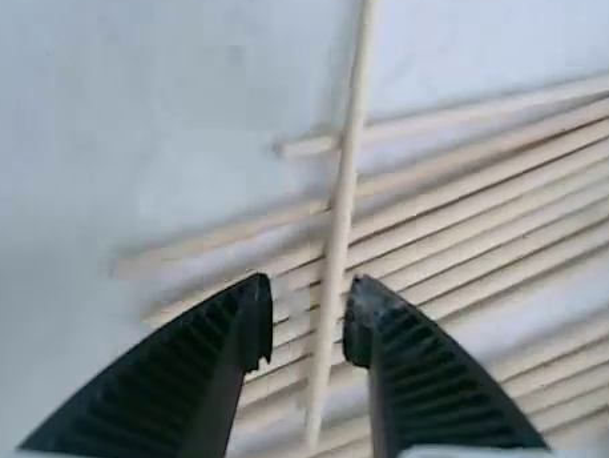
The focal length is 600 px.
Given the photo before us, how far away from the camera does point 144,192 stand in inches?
7.40

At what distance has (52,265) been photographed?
185 millimetres

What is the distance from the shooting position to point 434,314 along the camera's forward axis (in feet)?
0.635

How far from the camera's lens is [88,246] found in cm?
18.6

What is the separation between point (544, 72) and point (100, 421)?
18.2 cm

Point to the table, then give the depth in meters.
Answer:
(23, 75), 0.185 meters

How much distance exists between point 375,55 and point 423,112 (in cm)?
2.5

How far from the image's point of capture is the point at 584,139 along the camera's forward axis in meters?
0.206

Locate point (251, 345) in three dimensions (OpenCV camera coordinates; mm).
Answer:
(-11, 24, 126)

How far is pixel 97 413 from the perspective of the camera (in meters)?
0.090

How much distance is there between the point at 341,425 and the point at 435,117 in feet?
0.339

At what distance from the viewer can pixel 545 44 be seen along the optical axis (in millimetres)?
206

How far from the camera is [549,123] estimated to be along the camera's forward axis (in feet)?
0.670

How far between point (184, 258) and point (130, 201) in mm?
25

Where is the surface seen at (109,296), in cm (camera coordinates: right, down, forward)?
(-6.0, 2.1, 18.6)
